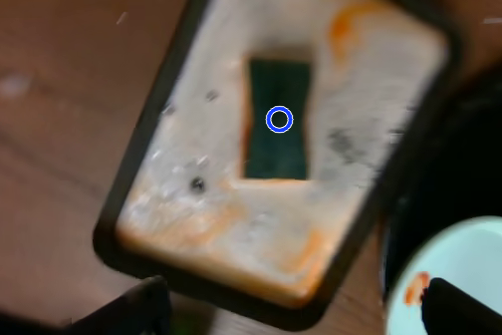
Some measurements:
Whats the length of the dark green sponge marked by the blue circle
Estimated 0.089 m.
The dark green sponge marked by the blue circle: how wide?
0.039 m wide.
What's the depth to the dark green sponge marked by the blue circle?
0.247 m from the camera.
